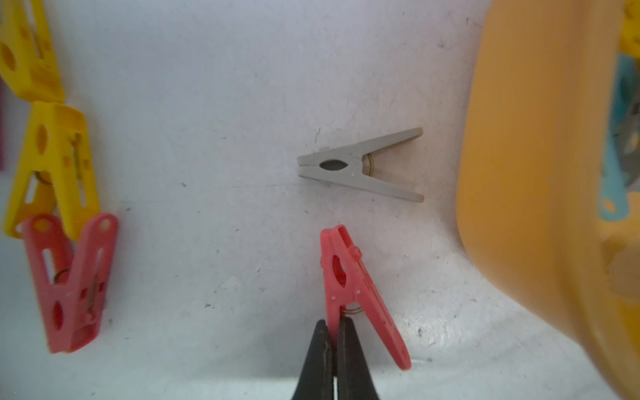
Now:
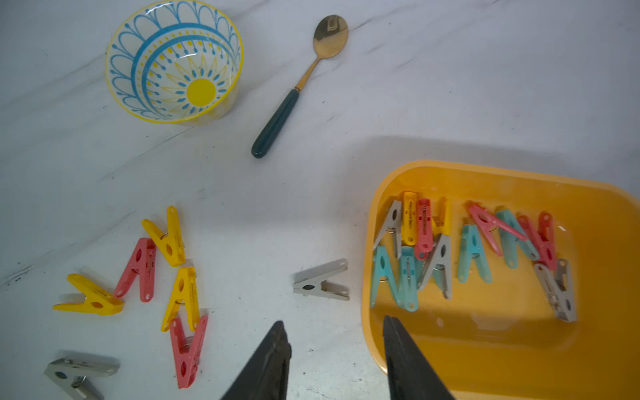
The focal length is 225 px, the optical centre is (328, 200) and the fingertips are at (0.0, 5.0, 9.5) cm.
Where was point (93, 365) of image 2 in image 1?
out of view
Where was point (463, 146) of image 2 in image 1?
out of view
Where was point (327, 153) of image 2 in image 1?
out of view
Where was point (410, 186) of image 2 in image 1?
out of view
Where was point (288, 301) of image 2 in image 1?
[288, 199]
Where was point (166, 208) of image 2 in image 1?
out of view
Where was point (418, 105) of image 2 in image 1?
out of view
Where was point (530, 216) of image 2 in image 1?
out of view
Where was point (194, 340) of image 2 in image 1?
[77, 260]
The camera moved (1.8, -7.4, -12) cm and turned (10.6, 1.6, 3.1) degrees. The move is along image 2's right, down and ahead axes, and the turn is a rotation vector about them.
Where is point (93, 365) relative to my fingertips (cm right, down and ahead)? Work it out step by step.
In image 1: out of view, so can't triangulate
Depth by eye ≈ 20.4 cm
Right of the camera ≈ -21.4 cm
Down from the camera ≈ 14.1 cm
Offset = (right, down, depth) − fingertips = (-21.4, 14.1, 20.4) − (0.0, 5.0, 9.5) = (-21.4, 9.1, 10.9) cm
If I closed now, would that point be between the fingertips? no
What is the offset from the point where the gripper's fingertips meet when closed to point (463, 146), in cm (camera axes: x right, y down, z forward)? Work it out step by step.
In image 1: out of view, so can't triangulate
Depth by eye ≈ 25.2 cm
Right of the camera ≈ 15.2 cm
Down from the camera ≈ -5.6 cm
Offset = (right, down, depth) − fingertips = (15.2, -5.6, 25.2) − (0.0, 5.0, 9.5) = (15.2, -10.6, 15.7) cm
If I closed now, would that point be between the fingertips? no
